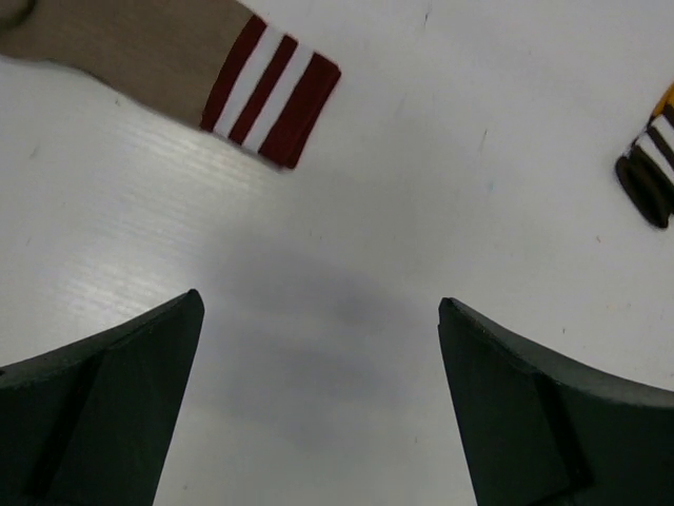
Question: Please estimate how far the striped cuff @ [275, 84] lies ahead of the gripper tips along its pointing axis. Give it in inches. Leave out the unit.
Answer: 6.1

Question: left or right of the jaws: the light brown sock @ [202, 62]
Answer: left

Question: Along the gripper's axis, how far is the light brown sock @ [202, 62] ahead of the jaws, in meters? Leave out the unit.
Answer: 0.154

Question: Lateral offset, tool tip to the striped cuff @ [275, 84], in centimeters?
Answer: left 3.2

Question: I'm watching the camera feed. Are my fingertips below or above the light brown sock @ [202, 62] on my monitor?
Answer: below

